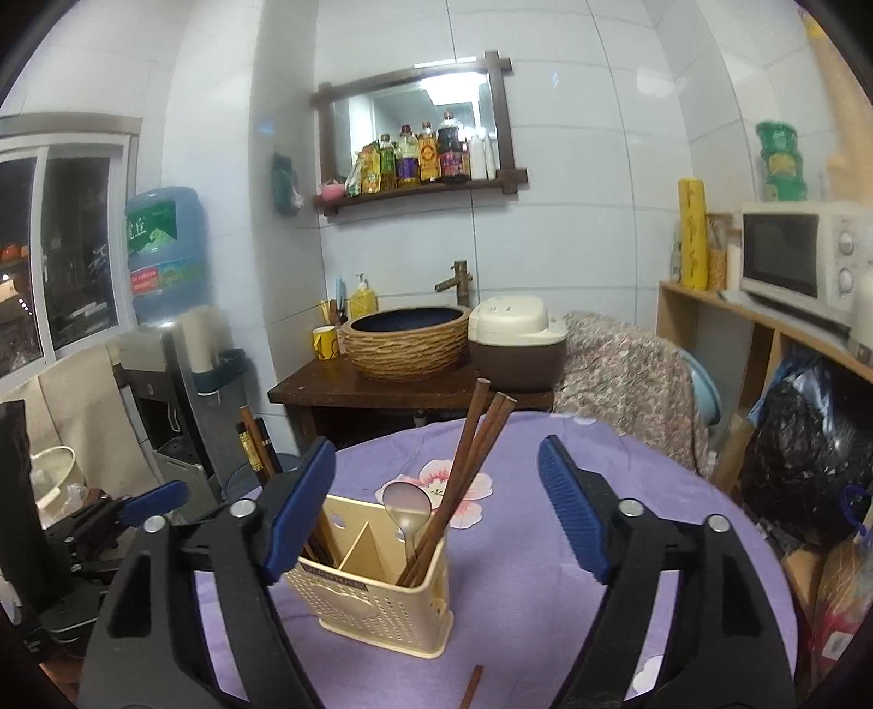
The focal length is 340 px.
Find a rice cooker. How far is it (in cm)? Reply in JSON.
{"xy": [516, 346], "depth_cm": 68.8}
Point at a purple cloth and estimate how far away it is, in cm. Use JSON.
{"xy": [522, 601], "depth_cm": 26.6}
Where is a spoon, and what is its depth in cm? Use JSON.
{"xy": [407, 503], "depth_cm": 21.5}
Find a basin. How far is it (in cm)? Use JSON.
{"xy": [404, 343], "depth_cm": 80.8}
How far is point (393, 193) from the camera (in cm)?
102.8
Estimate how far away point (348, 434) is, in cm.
114.5
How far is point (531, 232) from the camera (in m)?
1.065
